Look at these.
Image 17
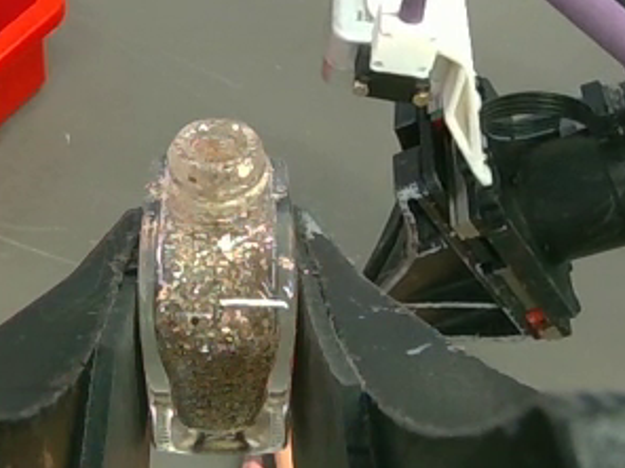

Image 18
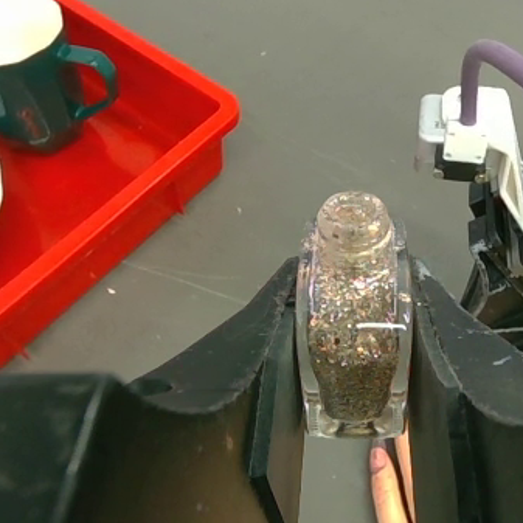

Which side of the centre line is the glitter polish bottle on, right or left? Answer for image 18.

right

